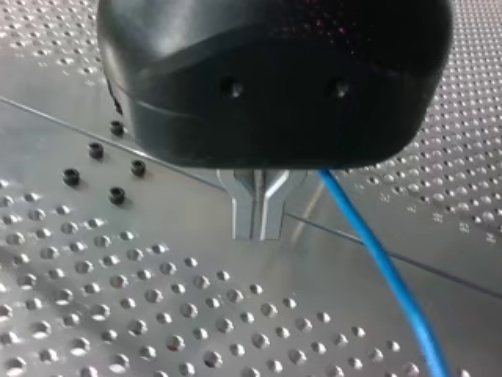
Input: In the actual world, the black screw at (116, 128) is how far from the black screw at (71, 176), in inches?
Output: Roughly 2.3 in
